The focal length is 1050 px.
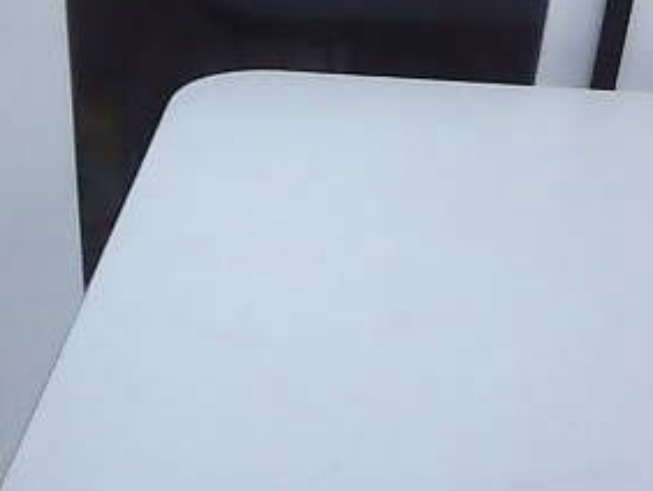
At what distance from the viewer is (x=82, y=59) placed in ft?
1.887

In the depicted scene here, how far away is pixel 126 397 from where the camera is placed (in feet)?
1.012

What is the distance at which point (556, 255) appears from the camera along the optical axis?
0.395m

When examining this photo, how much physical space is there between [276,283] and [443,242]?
0.071m

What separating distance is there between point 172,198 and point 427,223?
0.101 meters

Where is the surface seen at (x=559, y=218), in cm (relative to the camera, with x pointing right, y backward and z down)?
(9.2, -42.0, -1.1)

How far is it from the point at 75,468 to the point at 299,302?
10.4cm

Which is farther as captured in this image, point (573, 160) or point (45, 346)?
point (45, 346)

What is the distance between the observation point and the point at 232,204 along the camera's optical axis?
1.352ft

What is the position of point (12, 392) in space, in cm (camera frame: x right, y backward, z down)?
(-20.8, -69.1, 9.8)

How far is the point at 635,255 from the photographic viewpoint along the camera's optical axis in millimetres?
399

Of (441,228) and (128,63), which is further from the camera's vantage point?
(128,63)

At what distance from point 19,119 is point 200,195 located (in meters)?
0.217

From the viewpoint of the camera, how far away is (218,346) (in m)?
0.333

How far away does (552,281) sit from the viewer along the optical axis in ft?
1.247

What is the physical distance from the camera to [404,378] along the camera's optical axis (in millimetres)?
326

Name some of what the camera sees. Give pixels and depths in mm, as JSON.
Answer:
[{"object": "white table", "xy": [485, 427], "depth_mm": 310}]
